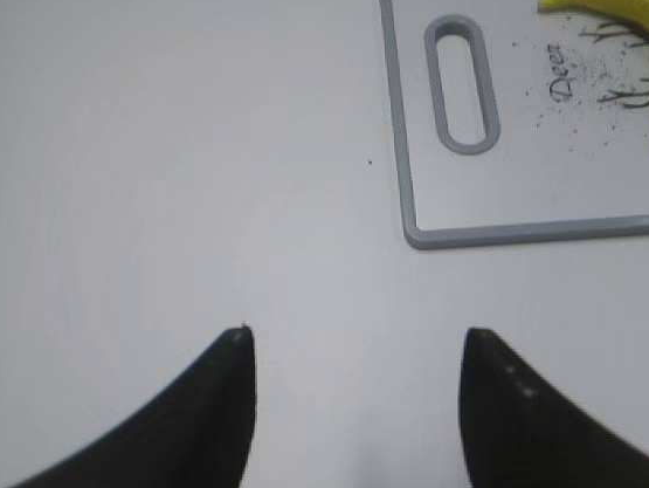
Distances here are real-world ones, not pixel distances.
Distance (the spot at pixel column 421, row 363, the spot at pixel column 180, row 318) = 5.6 inches.
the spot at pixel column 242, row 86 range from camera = 15.8 inches.
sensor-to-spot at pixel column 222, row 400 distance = 3.8 inches.
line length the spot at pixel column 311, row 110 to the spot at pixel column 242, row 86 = 2.1 inches.
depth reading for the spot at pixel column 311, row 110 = 15.3 inches.
